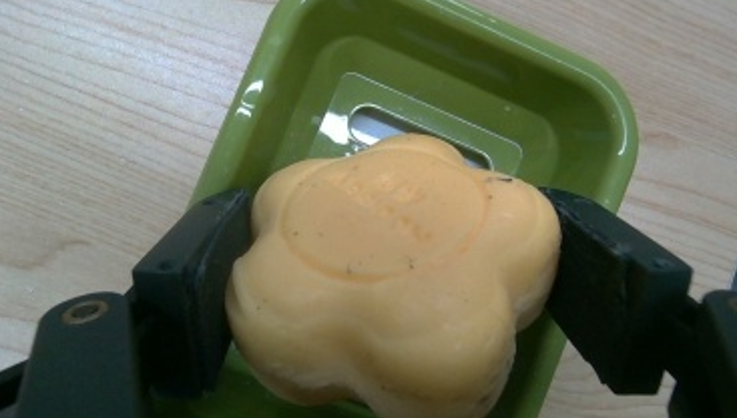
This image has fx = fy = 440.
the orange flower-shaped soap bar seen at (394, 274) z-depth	3 in
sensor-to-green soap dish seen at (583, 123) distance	5 in
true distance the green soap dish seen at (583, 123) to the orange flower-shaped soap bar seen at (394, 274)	3 in
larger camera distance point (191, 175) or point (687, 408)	Point (191, 175)
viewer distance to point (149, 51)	5 in
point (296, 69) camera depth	4 in
